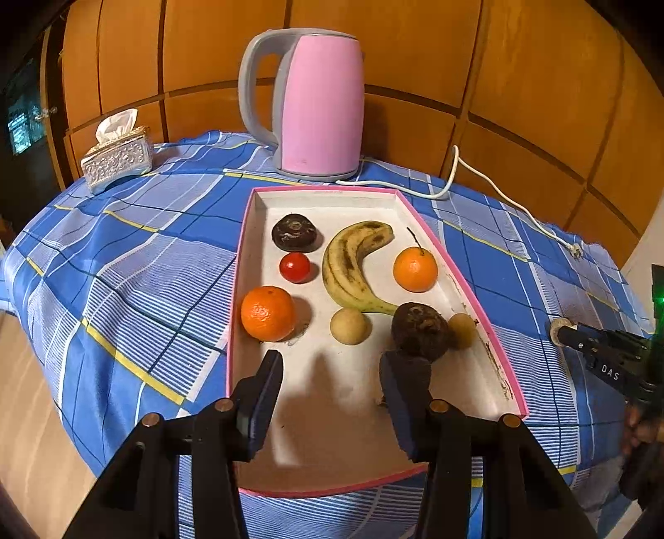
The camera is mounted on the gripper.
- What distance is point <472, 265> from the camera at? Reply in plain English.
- From where the picture was taken, point <472, 265> is about 0.274 m away.
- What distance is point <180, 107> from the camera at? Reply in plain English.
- From where the picture was taken, point <180, 107> is about 0.472 m away.
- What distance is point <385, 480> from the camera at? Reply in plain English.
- From where the picture was taken, point <385, 480> is about 0.100 m away.
